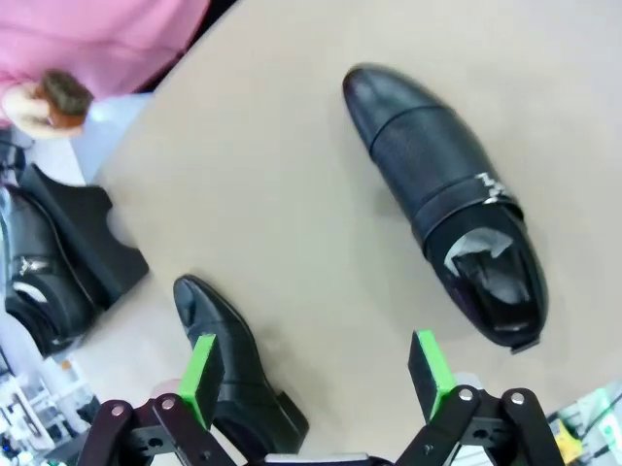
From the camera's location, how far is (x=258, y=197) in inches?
15.10

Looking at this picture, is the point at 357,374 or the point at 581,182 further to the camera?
the point at 357,374

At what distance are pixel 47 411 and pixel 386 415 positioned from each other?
14.260 ft

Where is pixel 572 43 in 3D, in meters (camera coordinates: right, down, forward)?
(0.240, -0.182, 0.220)

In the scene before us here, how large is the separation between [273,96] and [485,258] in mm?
260

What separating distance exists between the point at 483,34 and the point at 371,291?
278mm

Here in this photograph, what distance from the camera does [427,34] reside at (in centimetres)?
27.6

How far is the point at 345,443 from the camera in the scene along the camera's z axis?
42.1 centimetres

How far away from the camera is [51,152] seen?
202.5cm

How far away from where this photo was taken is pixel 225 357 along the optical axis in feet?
1.284

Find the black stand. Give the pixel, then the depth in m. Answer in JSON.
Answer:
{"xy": [92, 244], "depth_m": 0.418}

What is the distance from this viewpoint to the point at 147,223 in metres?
0.464

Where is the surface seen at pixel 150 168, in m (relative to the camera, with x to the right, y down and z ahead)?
(-0.219, -0.099, 0.440)

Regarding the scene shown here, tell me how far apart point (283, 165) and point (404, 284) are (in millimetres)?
174

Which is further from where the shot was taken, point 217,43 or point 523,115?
point 217,43

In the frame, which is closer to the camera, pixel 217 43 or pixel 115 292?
pixel 217 43

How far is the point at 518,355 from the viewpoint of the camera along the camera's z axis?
30.9 cm

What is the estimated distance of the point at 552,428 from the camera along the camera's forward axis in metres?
0.400
